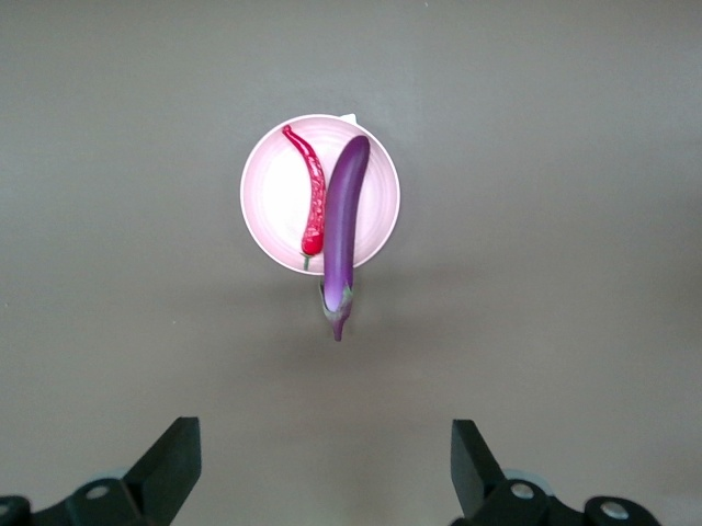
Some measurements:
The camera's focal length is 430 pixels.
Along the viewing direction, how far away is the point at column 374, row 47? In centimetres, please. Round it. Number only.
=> 52
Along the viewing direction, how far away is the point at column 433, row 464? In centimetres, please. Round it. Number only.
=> 62
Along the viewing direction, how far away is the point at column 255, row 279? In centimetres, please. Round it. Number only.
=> 57
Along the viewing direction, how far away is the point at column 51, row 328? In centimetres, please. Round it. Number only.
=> 57
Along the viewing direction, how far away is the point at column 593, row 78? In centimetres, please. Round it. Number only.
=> 53
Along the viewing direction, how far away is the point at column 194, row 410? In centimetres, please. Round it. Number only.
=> 60
